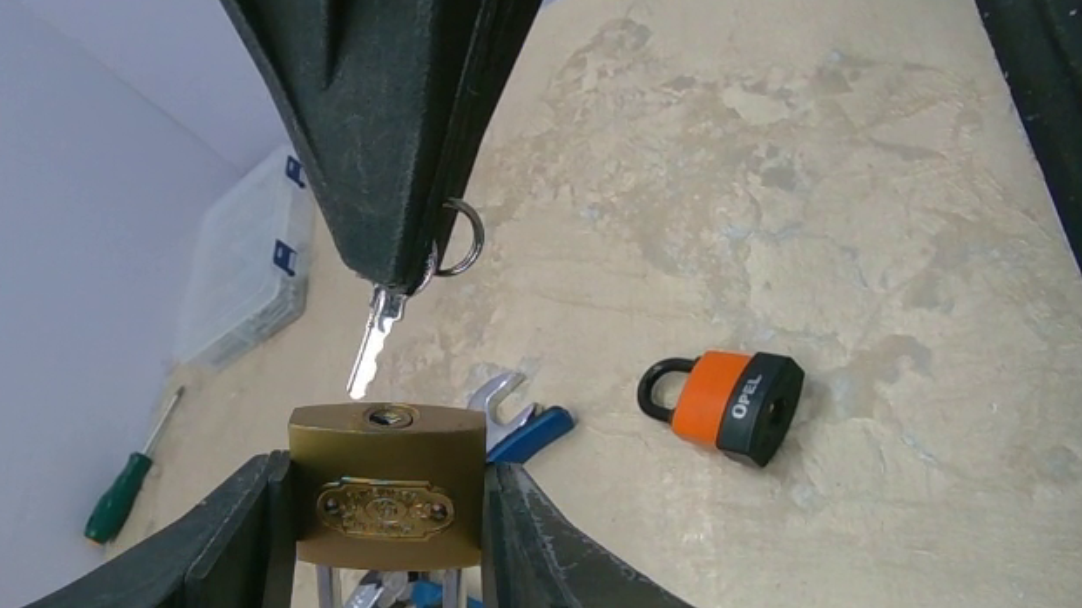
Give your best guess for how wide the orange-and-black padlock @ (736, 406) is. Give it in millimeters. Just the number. 42
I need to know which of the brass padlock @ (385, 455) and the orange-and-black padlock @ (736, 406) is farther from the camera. orange-and-black padlock
